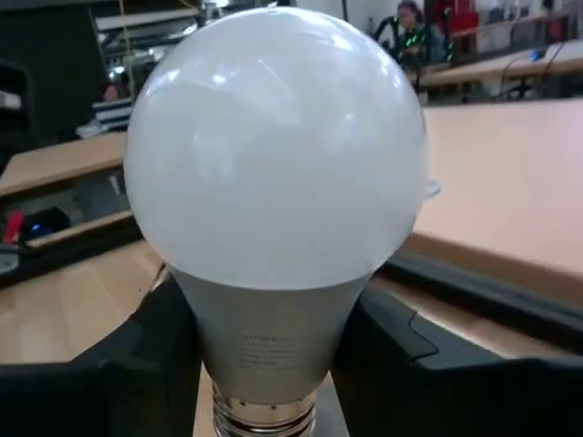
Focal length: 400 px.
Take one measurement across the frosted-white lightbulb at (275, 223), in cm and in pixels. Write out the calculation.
True size ~ 4.4 cm
Edges: (167, 263), (427, 167)
Apparent size = sqrt((427 - 167)**2 + (263 - 167)**2) = 277 px
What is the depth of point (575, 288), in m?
0.274
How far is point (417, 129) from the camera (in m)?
0.060
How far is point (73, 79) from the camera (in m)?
3.022
